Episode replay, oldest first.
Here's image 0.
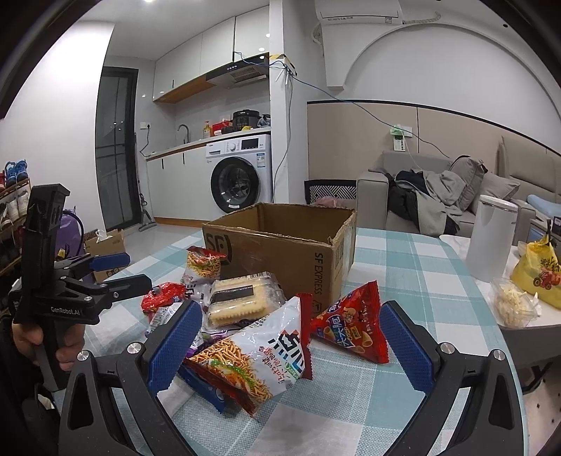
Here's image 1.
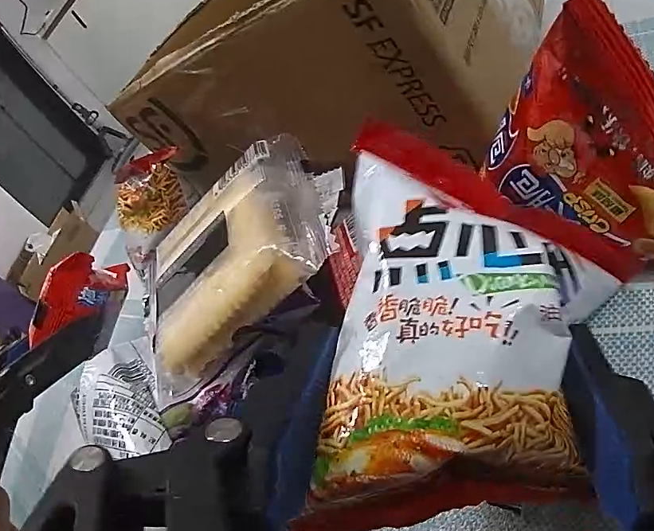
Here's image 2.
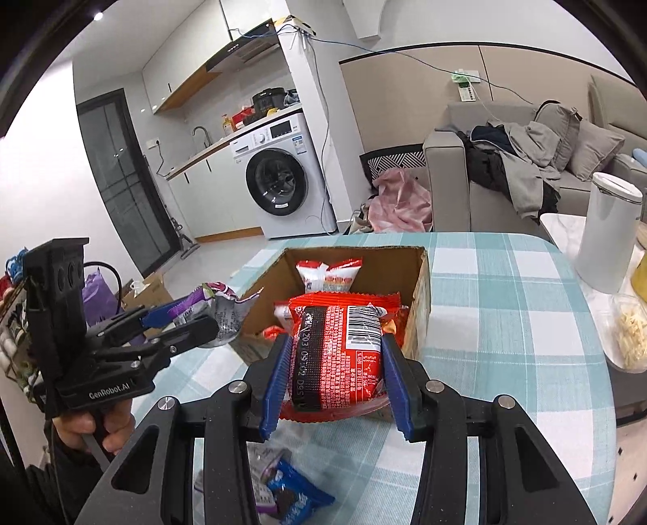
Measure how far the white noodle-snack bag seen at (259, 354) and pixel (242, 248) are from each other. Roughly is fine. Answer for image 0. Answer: 18 cm.
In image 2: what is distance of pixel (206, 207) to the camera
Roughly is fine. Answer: 239 cm.
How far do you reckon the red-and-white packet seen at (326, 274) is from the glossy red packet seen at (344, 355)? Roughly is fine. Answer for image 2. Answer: 23 cm.
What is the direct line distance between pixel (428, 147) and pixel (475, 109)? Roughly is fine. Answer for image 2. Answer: 88 cm.
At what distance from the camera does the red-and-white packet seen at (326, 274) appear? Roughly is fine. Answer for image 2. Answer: 34 cm.
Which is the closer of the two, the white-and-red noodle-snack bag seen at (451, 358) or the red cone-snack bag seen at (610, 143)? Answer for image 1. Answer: The white-and-red noodle-snack bag.
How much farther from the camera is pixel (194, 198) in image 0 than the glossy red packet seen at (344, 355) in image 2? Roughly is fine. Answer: 220 cm.
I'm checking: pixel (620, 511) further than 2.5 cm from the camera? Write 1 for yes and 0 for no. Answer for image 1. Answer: 1
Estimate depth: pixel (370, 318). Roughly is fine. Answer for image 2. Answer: 12 cm.
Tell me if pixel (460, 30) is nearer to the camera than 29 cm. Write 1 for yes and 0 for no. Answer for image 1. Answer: 1
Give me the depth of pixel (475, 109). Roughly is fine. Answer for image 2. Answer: 133 cm.
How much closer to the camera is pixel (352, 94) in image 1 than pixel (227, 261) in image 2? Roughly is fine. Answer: 195 cm.
